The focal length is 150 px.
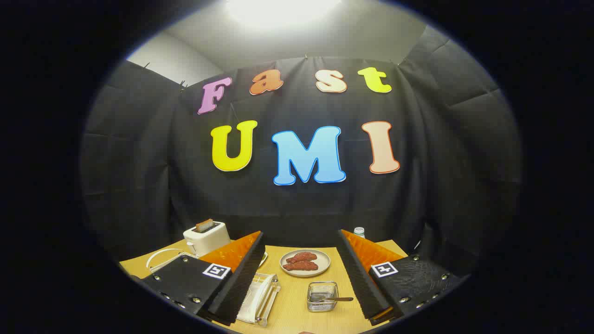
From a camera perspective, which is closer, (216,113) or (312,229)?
(312,229)

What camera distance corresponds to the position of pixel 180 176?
79.4 centimetres

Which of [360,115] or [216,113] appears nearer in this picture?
[360,115]

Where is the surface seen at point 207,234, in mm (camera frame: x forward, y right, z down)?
(471, -378, 282)

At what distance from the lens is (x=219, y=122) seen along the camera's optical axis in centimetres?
76.9

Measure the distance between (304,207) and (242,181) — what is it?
34.4cm

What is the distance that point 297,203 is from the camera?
0.703 meters

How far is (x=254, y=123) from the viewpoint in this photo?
739 millimetres

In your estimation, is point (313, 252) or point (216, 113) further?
point (216, 113)

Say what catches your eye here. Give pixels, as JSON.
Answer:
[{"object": "table", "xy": [290, 319]}]

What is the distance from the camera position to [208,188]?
0.765 m

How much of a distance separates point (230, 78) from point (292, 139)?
0.745 meters

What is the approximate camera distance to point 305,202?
0.698m

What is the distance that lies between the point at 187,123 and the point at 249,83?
0.544 meters

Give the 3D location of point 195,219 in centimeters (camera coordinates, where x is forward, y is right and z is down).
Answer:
(78.0, -70.9, 35.4)

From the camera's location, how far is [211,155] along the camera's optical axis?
0.767 meters

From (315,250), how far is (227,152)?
2.340 ft

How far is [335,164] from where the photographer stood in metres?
0.683
